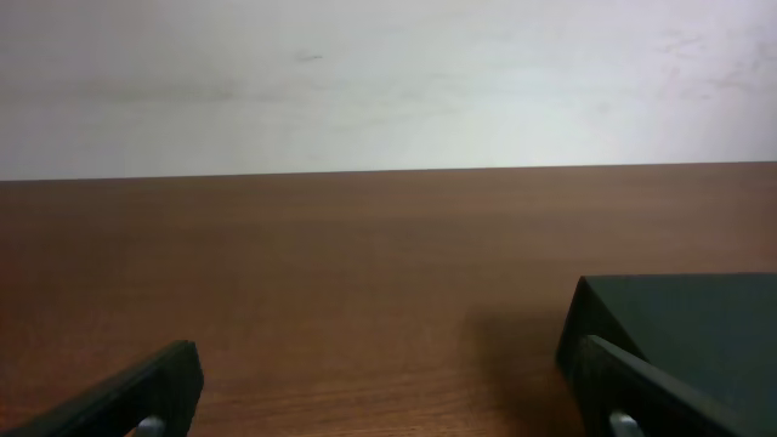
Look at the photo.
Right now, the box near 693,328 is 8.8 in from the gripper tips.
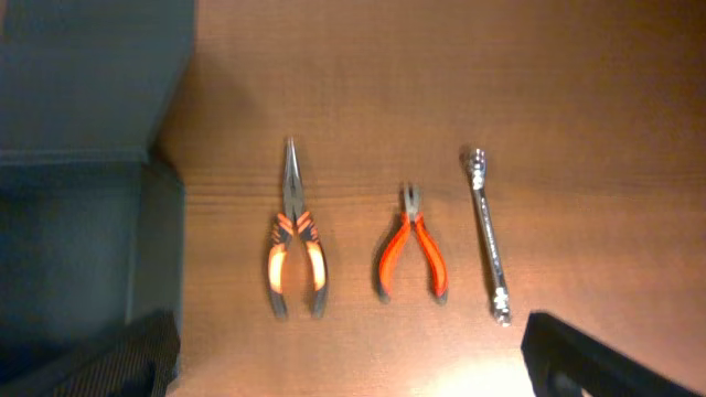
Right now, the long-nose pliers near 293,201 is 10.0 in from the gripper tips.
